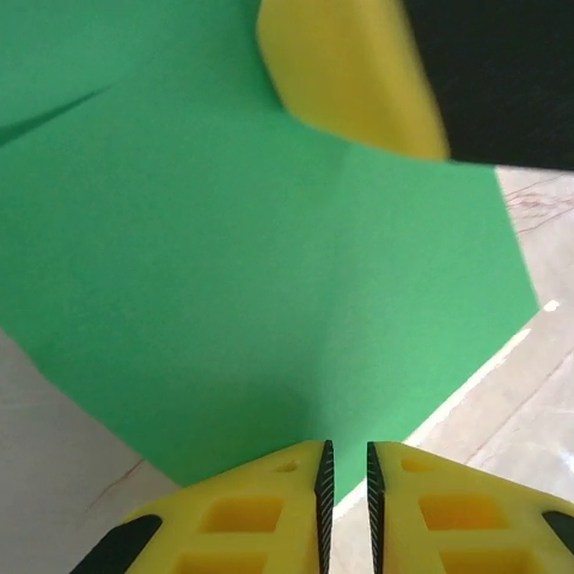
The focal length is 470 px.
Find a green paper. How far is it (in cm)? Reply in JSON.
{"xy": [245, 284], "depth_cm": 8.6}
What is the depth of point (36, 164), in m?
0.07
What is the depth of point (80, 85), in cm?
6.7
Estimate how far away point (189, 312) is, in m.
0.08
